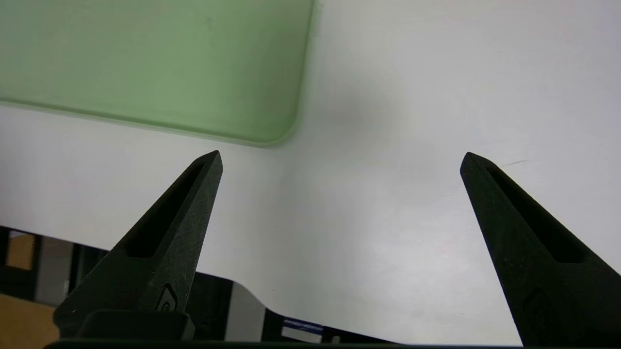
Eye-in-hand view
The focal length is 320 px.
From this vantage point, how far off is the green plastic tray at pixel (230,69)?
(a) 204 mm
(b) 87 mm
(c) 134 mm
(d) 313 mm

d

